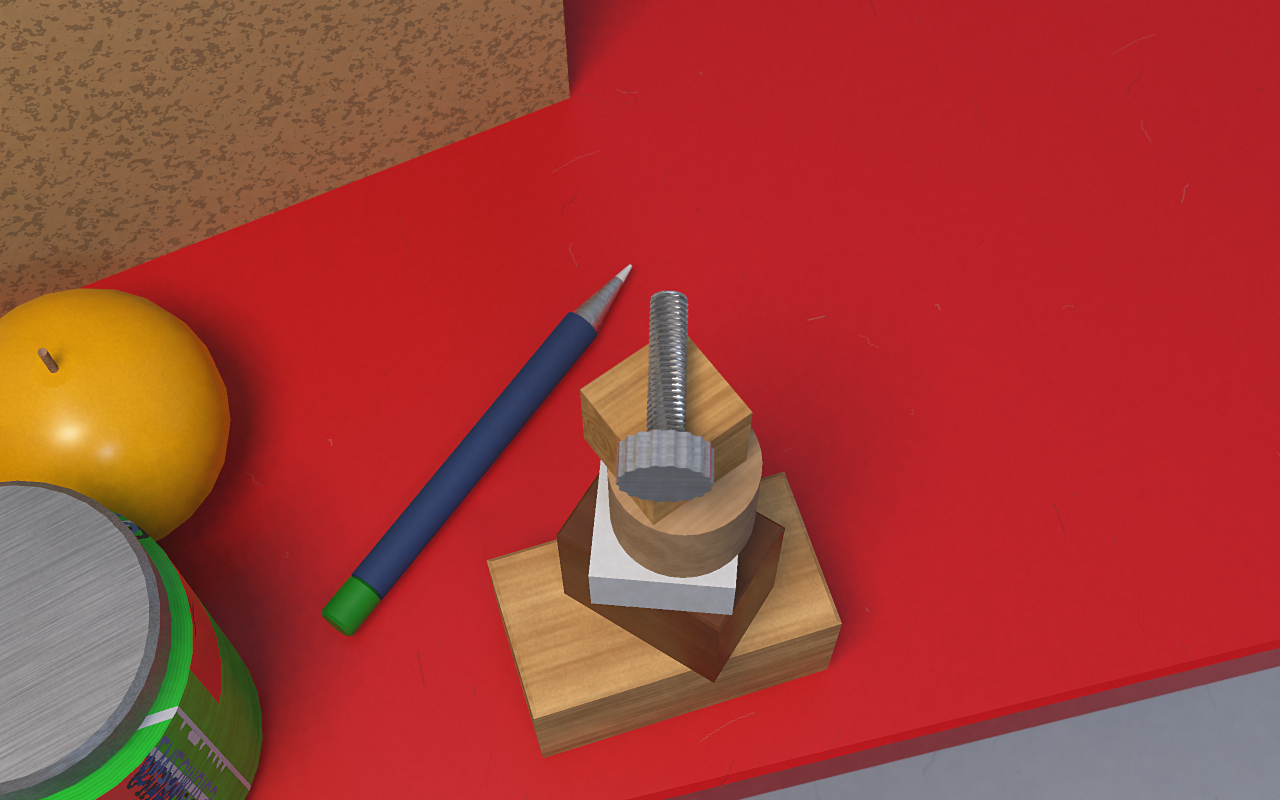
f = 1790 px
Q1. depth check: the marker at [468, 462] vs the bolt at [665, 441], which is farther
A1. The marker lies farther out.

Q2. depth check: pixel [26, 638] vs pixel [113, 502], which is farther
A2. Pixel [113, 502] lies farther out.

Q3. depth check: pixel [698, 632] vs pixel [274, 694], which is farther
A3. Pixel [274, 694] lies farther out.

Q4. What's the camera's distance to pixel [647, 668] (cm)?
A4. Looks like 46.8 cm.

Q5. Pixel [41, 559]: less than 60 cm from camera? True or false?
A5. true

